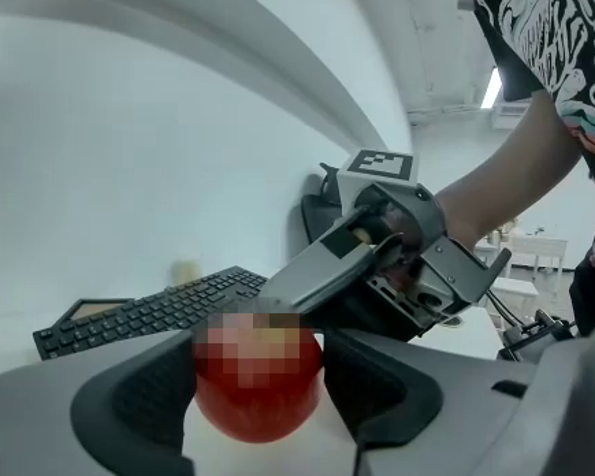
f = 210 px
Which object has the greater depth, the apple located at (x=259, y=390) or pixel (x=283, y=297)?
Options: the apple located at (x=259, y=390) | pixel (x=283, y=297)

pixel (x=283, y=297)

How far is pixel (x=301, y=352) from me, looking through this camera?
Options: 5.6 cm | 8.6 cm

8.6 cm

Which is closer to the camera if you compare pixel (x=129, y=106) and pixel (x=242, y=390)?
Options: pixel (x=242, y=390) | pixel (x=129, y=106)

pixel (x=242, y=390)

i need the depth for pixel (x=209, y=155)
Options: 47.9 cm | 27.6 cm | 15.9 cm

47.9 cm

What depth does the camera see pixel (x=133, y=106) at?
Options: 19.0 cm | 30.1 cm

30.1 cm

